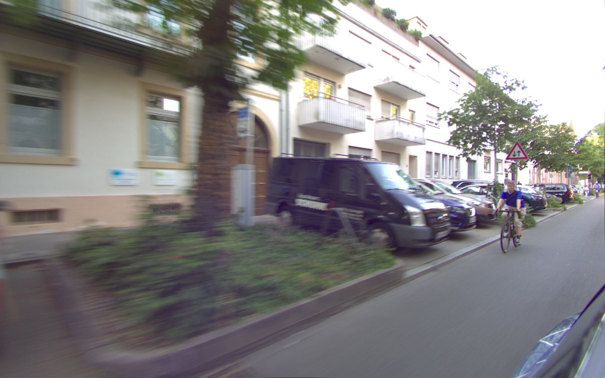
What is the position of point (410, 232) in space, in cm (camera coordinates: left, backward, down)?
(-214, -601, 88)

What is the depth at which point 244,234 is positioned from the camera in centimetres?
696

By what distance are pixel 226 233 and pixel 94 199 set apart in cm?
363

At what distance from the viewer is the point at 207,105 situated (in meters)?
3.51

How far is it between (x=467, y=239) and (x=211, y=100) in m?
7.41

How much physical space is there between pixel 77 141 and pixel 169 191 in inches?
223

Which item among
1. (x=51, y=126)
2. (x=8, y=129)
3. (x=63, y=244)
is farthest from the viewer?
(x=51, y=126)

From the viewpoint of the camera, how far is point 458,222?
8.08 metres

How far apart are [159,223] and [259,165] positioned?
27.3 ft

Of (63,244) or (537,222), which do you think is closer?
(63,244)

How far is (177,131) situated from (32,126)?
334 cm

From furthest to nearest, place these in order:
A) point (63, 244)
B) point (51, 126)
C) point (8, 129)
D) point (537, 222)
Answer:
point (537, 222) > point (51, 126) > point (8, 129) > point (63, 244)

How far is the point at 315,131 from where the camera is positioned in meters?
13.4

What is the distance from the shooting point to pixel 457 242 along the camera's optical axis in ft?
25.7

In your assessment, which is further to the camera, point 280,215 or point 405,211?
point 280,215

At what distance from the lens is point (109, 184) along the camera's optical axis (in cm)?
803

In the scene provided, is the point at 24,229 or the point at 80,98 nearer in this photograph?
the point at 24,229

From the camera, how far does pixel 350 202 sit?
6.96 meters

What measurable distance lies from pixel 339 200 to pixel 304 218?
1.21 meters

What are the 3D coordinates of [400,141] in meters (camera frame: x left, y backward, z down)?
(-5.74, -17.60, -2.39)

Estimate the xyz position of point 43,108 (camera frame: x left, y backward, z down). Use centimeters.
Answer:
(594, -728, -172)

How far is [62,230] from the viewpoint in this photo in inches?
288

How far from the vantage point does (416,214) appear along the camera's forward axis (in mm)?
6157
